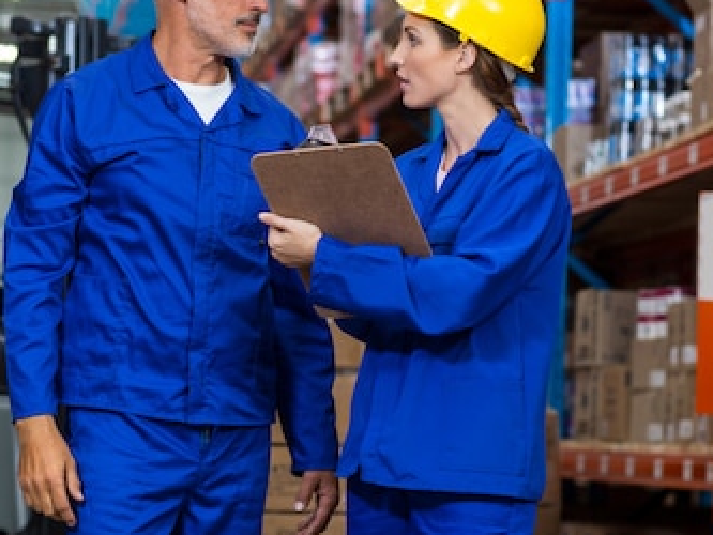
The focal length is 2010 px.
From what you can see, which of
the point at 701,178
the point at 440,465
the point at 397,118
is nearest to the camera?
the point at 440,465

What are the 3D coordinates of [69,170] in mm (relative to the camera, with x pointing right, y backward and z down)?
(-518, -3601, -176)

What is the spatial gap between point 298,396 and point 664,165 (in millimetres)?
3094

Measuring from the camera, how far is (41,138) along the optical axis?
362 cm

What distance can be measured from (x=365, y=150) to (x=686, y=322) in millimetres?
3625

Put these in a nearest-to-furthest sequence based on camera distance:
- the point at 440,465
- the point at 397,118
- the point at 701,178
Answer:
the point at 440,465 → the point at 701,178 → the point at 397,118

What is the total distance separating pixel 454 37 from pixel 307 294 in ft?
1.89

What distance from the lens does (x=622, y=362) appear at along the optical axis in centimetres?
761

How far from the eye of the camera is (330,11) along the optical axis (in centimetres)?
1352

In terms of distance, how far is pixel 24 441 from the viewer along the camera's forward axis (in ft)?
11.5

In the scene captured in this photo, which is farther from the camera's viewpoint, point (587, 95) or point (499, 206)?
point (587, 95)

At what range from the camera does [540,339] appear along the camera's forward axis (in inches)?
133

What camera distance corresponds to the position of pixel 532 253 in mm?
3279

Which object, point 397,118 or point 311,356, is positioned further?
point 397,118

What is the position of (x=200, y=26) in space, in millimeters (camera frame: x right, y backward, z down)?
(-287, -3680, -444)

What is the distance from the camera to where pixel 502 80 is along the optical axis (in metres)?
3.49

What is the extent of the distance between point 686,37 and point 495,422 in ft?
18.1

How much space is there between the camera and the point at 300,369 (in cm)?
377

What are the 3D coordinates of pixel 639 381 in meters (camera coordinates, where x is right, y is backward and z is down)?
(0.96, -6.94, 0.39)

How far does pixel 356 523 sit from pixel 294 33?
33.8 feet

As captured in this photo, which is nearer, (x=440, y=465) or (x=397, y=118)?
(x=440, y=465)

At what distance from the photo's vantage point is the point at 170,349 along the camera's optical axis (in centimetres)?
351

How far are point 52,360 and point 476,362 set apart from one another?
0.76 meters
